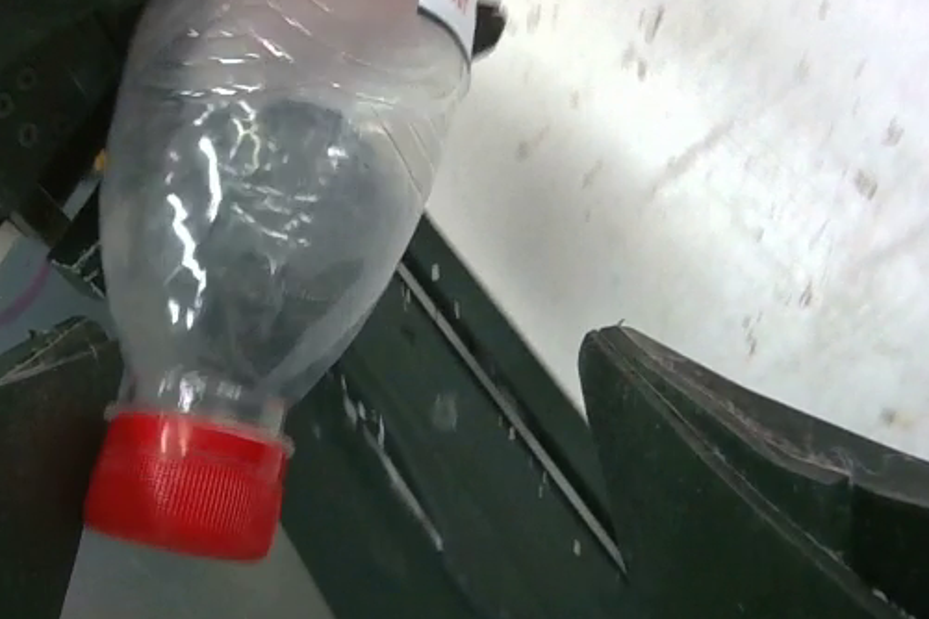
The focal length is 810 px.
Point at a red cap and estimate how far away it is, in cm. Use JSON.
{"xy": [188, 473], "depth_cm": 12.8}
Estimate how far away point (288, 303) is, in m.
0.14
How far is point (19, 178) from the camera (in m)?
0.17
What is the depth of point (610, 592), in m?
0.35
